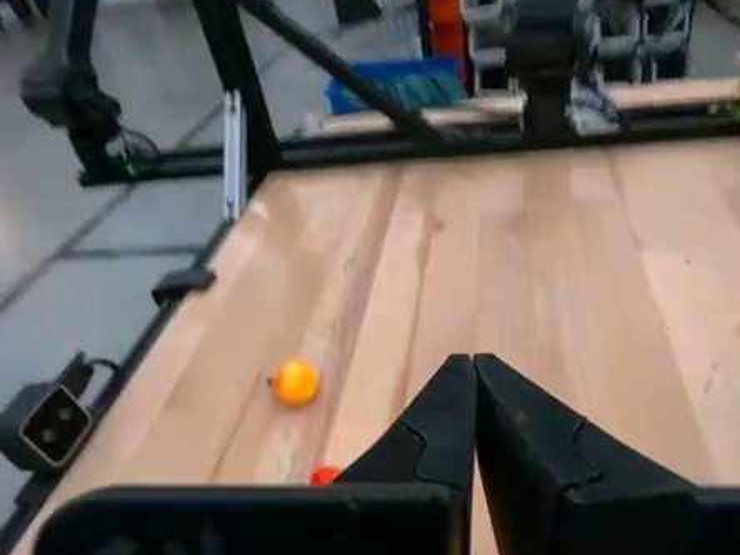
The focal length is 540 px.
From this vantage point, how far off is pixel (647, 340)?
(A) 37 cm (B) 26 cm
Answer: (A)
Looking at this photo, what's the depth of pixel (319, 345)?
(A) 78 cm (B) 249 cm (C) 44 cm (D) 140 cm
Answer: (C)
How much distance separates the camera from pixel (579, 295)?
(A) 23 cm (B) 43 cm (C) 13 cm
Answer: (B)
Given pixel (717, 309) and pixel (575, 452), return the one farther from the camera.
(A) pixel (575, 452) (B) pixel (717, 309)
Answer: (B)
